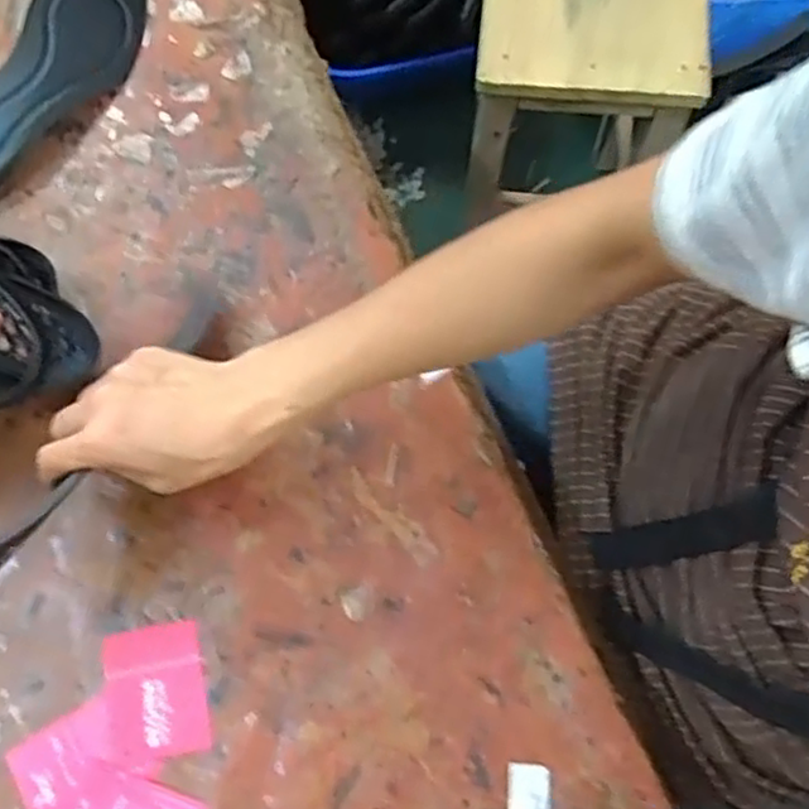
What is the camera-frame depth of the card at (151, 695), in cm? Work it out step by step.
Opposite edges: (143, 627), (169, 760)
Actual size across the view: about 7.9 cm
Size in the image = sqrt((169 - 143)^2 + (760 - 627)^2) = 136 px
Focal length: about 810 px
Depth = focal length * actual size / size in the image = 810 * 7.9 / 136 = 47.1 cm
